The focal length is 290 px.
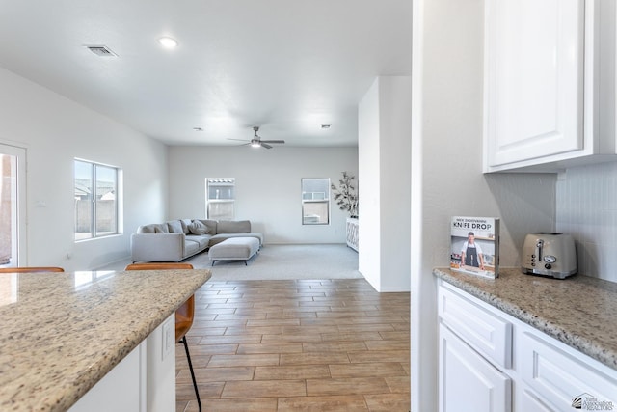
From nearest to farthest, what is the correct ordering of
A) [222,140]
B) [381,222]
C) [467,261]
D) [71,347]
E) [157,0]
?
[71,347]
[467,261]
[157,0]
[381,222]
[222,140]

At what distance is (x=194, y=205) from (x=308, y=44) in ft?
21.3

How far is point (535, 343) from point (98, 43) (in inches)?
157

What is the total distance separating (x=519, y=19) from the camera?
124 cm

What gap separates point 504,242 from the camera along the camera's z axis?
1470 millimetres

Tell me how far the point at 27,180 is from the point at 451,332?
5.06m

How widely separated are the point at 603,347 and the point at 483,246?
645mm

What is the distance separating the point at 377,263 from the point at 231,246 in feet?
9.24

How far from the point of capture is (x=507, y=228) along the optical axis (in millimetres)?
1474

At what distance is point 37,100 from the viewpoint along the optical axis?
3984mm

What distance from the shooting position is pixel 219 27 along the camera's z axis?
2.68 m

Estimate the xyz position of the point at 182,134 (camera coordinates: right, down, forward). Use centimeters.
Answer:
(-295, -167, 688)

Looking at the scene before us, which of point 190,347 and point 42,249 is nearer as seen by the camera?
point 190,347

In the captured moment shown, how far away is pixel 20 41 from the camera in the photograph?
2.88m

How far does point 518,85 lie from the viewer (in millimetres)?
1248

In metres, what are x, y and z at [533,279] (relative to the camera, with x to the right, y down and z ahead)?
(0.97, 0.32, 1.26)

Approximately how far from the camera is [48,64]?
11.1 feet

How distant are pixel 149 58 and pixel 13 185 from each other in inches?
96.0

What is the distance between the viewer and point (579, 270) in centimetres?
134

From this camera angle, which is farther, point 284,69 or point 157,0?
point 284,69

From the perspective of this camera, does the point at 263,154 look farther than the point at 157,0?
Yes

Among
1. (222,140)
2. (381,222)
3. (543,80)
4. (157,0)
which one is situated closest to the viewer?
(543,80)

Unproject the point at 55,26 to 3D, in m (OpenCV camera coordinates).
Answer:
(-2.27, -1.61, 2.63)
